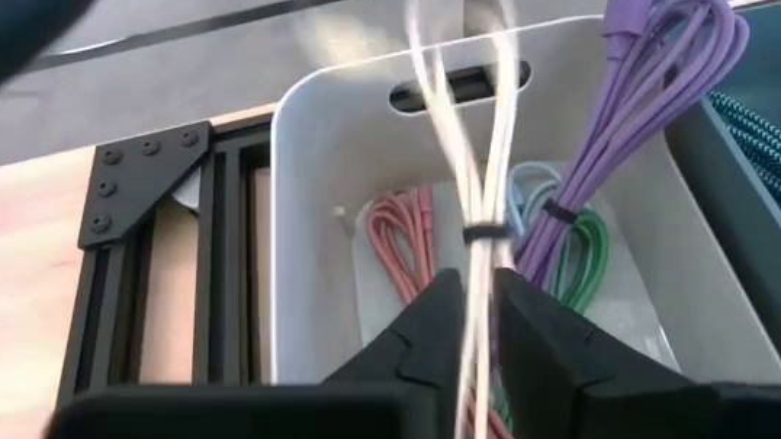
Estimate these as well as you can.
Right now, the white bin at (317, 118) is 10.4 cm from the gripper tips.
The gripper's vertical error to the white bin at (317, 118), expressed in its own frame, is 2.7 cm up.
